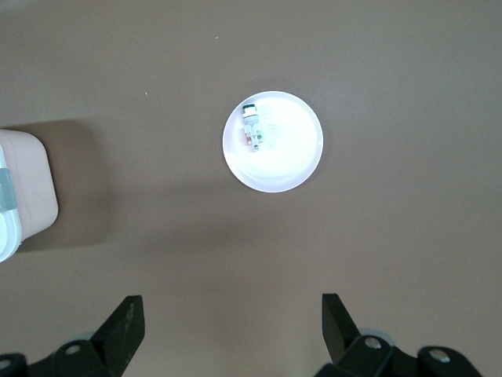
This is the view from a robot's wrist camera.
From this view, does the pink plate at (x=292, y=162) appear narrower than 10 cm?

no

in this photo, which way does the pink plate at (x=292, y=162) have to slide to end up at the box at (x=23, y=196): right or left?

left

